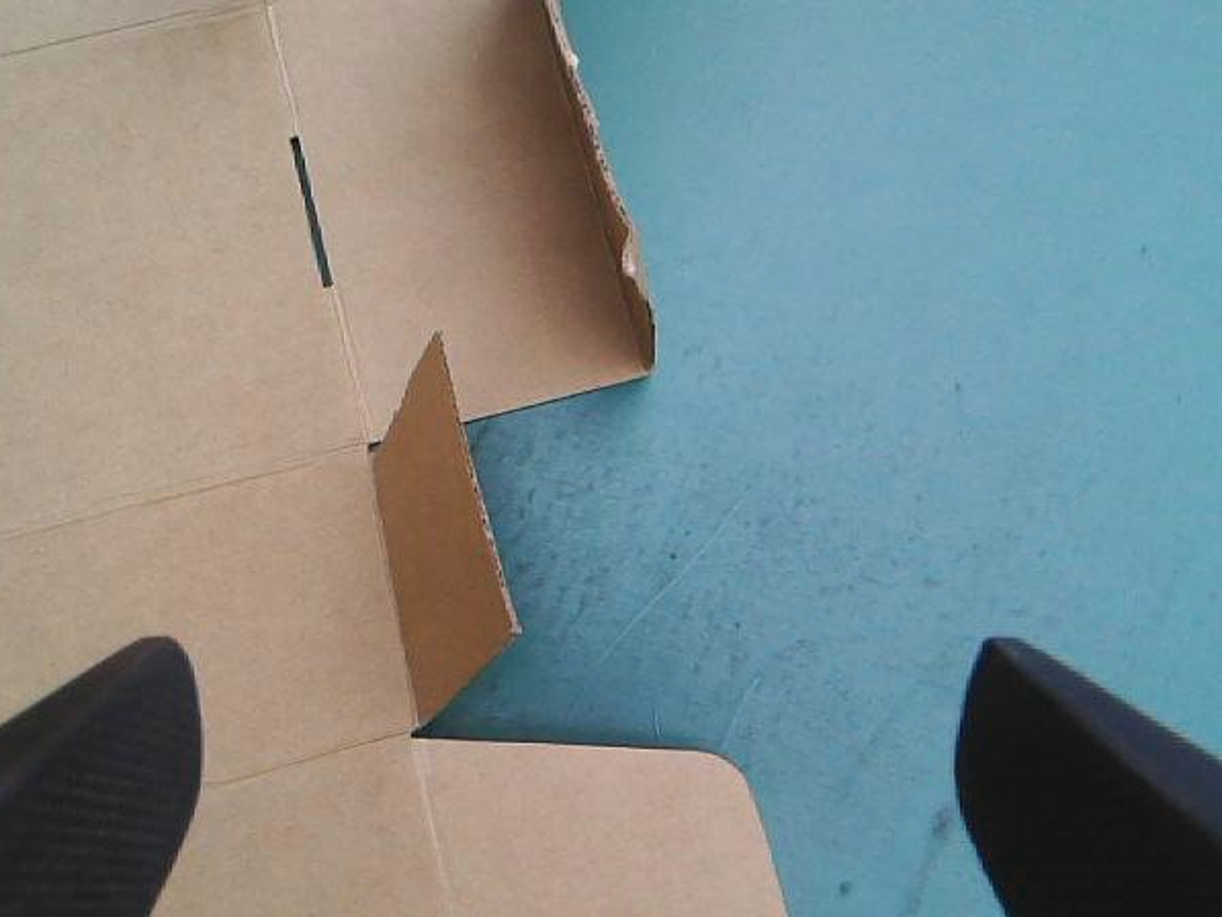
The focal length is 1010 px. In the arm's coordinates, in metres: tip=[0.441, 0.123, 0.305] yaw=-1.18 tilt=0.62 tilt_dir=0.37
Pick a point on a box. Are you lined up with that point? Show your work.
Box: at (205, 230)
Where the gripper would land, going straight down: (556, 709)
Gap right in the image ≈ -0.130 m
Gap up in the image ≈ 0.167 m
Image right, in the arm's axes = (cos(yaw), sin(yaw)) = (cos(-1.18), sin(-1.18)) = (0.381, -0.925)
Image up, in the arm's axes = (-sin(yaw), cos(yaw)) = (0.925, 0.381)
Move = gap right × image right + gap up × image up = -0.130 × (0.381, -0.925) + 0.167 × (0.925, 0.381) = (0.105, 0.184) m
New position = tip + move = (0.441, 0.123) + (0.105, 0.184) = (0.546, 0.307) m
Length of the move = √(0.105² + 0.184²) = 0.212 m
Lined up (within 0.02 m)? 0.212 ≥ 0.02, so no
